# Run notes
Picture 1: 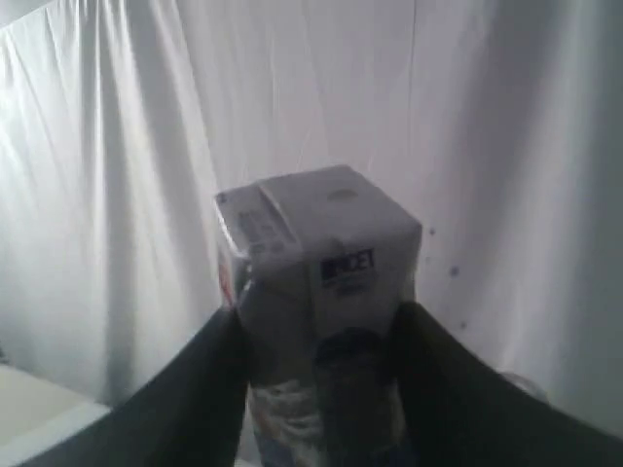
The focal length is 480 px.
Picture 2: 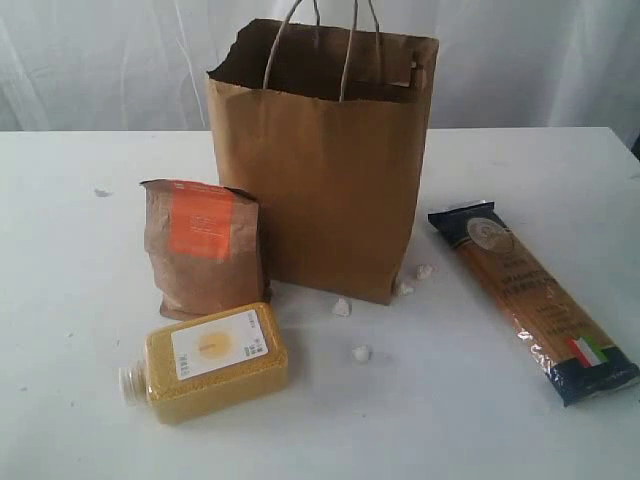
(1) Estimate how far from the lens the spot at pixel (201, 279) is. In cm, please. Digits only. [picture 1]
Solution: 86.3
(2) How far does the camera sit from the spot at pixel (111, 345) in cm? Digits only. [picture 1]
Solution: 104.7
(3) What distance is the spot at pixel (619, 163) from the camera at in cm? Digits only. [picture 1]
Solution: 46.7
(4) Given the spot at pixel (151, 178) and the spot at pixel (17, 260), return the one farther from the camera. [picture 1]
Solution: spot at pixel (17, 260)
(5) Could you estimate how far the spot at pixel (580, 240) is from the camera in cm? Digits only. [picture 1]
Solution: 52.6
